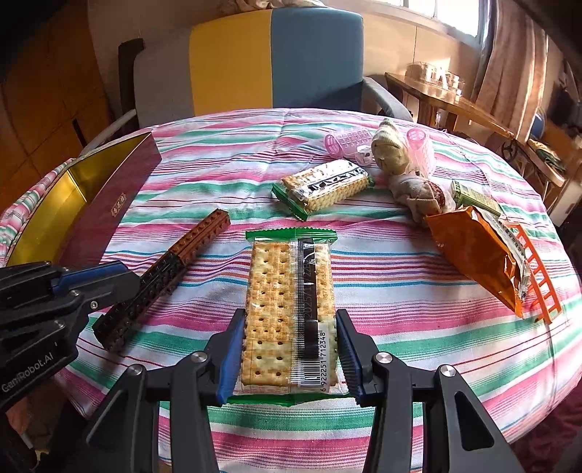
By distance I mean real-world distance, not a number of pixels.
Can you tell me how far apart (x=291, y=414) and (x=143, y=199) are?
28.6 centimetres

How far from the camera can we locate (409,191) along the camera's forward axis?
7.68 inches

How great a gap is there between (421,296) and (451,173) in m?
0.243

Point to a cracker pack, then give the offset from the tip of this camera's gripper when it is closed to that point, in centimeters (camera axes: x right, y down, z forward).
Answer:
(287,302), offset (-0.3, -1.3, -1.7)

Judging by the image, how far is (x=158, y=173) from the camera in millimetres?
275

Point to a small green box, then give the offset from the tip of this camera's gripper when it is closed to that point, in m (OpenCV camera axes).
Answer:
(473, 196), offset (0.209, -0.105, 0.057)

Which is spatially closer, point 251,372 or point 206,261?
point 251,372

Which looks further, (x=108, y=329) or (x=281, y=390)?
(x=108, y=329)

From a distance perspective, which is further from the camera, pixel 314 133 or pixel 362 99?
pixel 362 99

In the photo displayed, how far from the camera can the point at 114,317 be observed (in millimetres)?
123

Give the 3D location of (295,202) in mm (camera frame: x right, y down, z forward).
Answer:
(5, -50, 205)

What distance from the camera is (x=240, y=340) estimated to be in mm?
99

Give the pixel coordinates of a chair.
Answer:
(276,58)

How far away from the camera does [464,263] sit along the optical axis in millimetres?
148

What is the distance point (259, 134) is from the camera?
321 millimetres

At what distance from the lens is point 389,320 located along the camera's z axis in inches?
5.73

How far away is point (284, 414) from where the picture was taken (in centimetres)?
11.1

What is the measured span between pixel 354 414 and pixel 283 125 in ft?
1.310

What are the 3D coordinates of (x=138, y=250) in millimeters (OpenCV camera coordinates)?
(-155, -5, 191)

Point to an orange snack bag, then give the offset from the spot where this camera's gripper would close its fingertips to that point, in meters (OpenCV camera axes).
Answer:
(476, 250), offset (0.147, -0.041, 0.004)

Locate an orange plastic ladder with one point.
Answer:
(538,276)

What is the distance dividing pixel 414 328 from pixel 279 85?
96.1 centimetres
